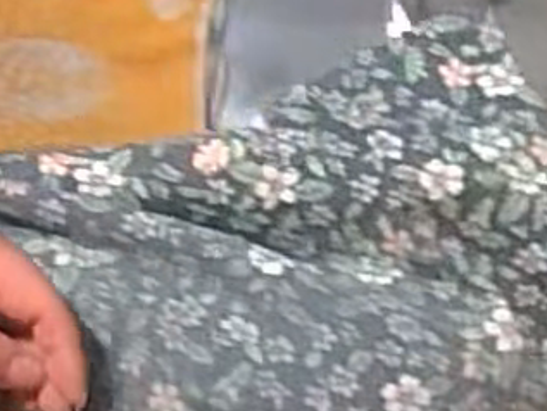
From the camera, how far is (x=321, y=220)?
22.69 inches

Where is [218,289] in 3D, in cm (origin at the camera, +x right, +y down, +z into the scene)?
(-2.5, 3.8, 54.4)

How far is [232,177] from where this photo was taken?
56.8cm

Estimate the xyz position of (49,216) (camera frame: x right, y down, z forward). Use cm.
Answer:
(-10.6, 0.5, 55.2)

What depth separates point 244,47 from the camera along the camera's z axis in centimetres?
63.2

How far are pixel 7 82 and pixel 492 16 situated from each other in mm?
256

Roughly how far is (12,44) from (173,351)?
18.9cm

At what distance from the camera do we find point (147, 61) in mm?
605

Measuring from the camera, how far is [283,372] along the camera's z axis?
20.71 inches

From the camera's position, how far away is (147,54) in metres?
0.606

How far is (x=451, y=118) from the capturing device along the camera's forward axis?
1.988 ft

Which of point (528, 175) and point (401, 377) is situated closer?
point (401, 377)

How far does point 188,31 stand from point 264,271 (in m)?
0.149

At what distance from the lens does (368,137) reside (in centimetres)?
57.8

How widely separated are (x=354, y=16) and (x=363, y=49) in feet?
0.065

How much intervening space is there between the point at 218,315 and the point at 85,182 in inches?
3.67

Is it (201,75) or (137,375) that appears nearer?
(137,375)

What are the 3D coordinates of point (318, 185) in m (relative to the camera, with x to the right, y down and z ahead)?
(0.021, -0.009, 0.570)

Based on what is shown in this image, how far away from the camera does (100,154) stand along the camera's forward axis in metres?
0.571

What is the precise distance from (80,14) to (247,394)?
0.223m
